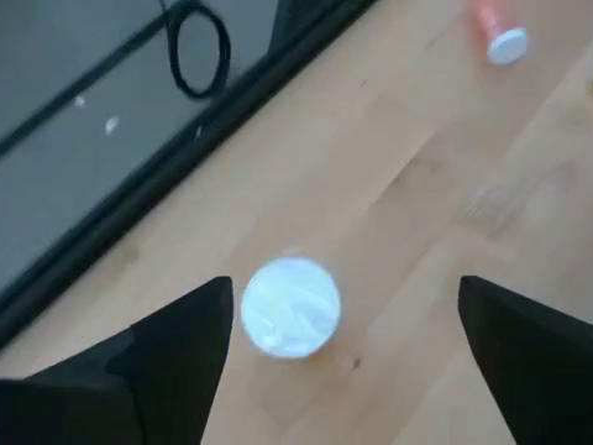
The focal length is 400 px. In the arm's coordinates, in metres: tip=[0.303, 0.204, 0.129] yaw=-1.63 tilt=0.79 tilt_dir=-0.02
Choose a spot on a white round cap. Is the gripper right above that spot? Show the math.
White round cap: at (290, 307)
Where the gripper would land: (340, 358)
Error right in the picture ≈ -0.023 m
Error up in the picture ≈ 0.014 m
Picture right, in the arm's axes = (cos(yaw), sin(yaw)) = (cos(-1.63), sin(-1.63)) = (-0.059, -0.998)
Picture up, in the arm's axes = (-sin(yaw), cos(yaw)) = (0.998, -0.059)
Move = error right · picture right + error up · picture up = -0.023 · (-0.059, -0.998) + 0.014 · (0.998, -0.059) = (0.015, 0.022) m
New position = tip + move = (0.303, 0.204) + (0.015, 0.022) = (0.318, 0.226) m
Length of the move = √(0.015² + 0.022²) = 0.027 m
Lined up (within 0.02 m)? 0.027 ≥ 0.02, so no
